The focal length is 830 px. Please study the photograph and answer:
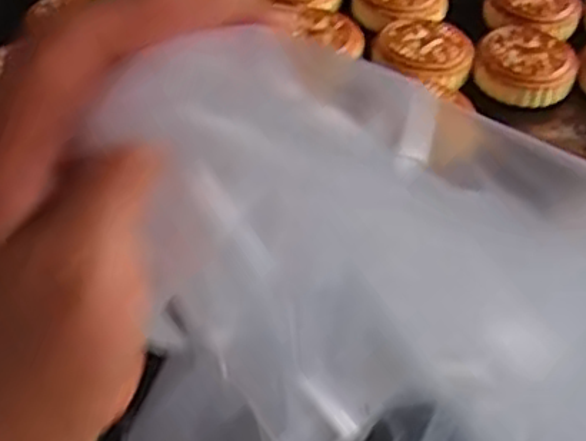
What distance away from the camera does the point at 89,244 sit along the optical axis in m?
0.208

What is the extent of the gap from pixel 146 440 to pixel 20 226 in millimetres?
180

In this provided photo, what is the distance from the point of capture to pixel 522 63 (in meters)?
0.641

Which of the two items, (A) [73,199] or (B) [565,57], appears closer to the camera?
(A) [73,199]

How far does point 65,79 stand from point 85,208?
32mm

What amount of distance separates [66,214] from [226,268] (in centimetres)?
5.6

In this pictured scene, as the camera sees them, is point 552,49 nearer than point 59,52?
No

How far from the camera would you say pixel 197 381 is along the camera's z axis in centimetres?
34.2

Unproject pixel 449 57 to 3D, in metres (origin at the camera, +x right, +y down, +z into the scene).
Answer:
(0.122, -0.127, 0.647)

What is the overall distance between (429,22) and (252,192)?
0.487 meters

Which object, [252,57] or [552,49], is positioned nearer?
[252,57]

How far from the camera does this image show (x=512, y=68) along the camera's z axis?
2.089 feet

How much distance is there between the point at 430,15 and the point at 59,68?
0.535m

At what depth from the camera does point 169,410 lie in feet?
1.159

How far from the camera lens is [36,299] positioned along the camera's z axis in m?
0.209

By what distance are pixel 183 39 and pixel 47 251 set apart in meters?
0.062

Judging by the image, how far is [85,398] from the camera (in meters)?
0.225

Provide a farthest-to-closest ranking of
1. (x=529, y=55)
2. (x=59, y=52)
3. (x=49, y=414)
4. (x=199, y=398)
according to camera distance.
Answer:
1. (x=529, y=55)
2. (x=199, y=398)
3. (x=49, y=414)
4. (x=59, y=52)

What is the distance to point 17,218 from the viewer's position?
0.697ft

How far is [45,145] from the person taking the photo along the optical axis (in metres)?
0.209

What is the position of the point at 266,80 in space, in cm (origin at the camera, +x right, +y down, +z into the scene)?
(-0.7, -3.6, 21.6)

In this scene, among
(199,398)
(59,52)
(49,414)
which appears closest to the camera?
(59,52)

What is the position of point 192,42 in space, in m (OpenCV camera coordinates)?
(-0.025, -0.044, 0.207)
